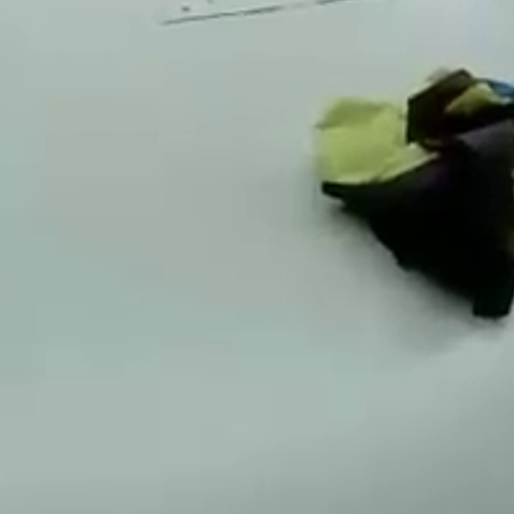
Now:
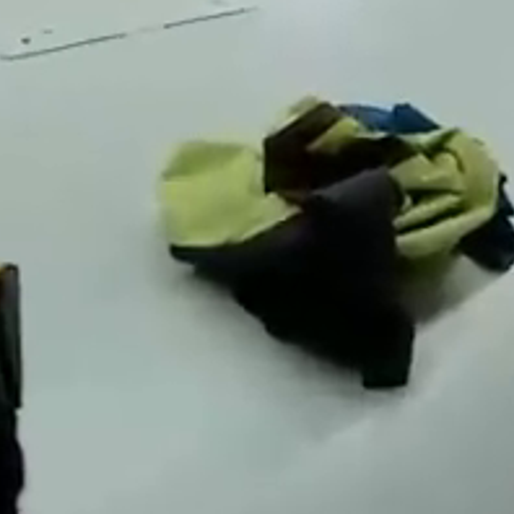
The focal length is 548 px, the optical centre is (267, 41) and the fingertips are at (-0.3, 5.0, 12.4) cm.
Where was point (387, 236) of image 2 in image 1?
[507, 185]
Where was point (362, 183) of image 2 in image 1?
[493, 134]
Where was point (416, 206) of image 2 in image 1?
out of view
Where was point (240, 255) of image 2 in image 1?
[382, 193]
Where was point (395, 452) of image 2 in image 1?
[494, 374]
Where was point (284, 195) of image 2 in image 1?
[423, 144]
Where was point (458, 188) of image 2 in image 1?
out of view
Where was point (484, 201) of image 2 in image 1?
out of view
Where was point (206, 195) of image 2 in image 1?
[353, 145]
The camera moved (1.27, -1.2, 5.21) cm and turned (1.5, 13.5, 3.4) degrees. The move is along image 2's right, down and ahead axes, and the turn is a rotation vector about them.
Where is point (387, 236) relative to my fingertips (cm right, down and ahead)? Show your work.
In image 1: (507, 185)
Lens distortion: large, but it has little effect on this depth
Corrected for the turn = (507, 185) rotated by (-1.5, -13.5, -3.4) degrees = (374, 180)
Disparity in y = 180 - 236 = -56 px
Pixels from centre = 180 - 41 = 139 px
Depth = (focal length × move down - pixels from centre × move ahead) / disparity = (548 × (-1.2) - 139 × 5.21) / (-56) = (-657.6 - 724.19) / (-56) = -1381.79 / (-56) = 24.7 cm
Right of the camera ≈ 5.7 cm
Down from the camera ≈ 9.4 cm
From the fingertips = (right, down, depth) - fingertips = (5.7, 9.4, 24.7) - (-0.3, 5.0, 12.4) = (6.0, 4.4, 12.3) cm
Between the fingers? no
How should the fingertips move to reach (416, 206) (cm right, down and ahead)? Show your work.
In image 1: out of view, so can't triangulate
Depth by eye ≈ 27.3 cm
Right of the camera ≈ 7.9 cm
Down from the camera ≈ 8.7 cm
From the fingertips = (right, down, depth) - fingertips = (7.9, 8.7, 27.3) - (-0.3, 5.0, 12.4) = (8.2, 3.7, 14.9) cm
Between the fingers? no
